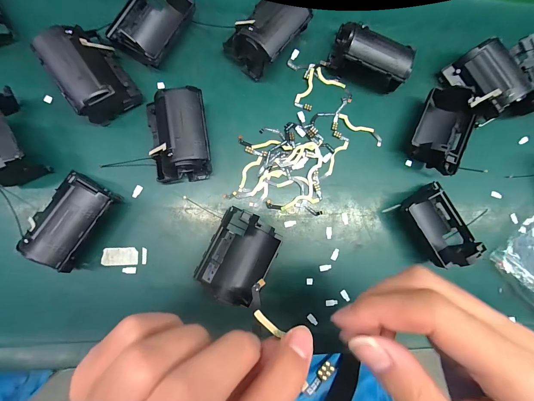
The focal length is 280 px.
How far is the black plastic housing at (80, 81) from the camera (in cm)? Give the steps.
Endpoints: (54, 25), (117, 117)
Physical span ≈ 9.2 cm
Apparent span = √((117 - 54)² + (117 - 25)²) = 112 px
Distance = focal length × physical span / apparent span = 280 × 9.2 / 112 = 23.0 cm
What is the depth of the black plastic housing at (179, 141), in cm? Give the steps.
Endpoints: (171, 88), (181, 181)
Physical span ≈ 7.9 cm
Apparent span = √((181 - 171)² + (181 - 88)²) = 94 px
Distance = focal length × physical span / apparent span = 280 × 7.9 / 94 = 23.5 cm
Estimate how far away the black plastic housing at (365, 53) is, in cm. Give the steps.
Endpoints: (333, 43), (410, 75)
Physical span ≈ 7.8 cm
Apparent span = √((410 - 333)² + (75 - 43)²) = 83 px
Distance = focal length × physical span / apparent span = 280 × 7.8 / 83 = 26.3 cm
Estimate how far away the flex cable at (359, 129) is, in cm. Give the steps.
Endpoints: (337, 115), (381, 141)
Physical span ≈ 5.1 cm
Apparent span = √((381 - 337)² + (141 - 115)²) = 51 px
Distance = focal length × physical span / apparent span = 280 × 5.1 / 51 = 28.0 cm
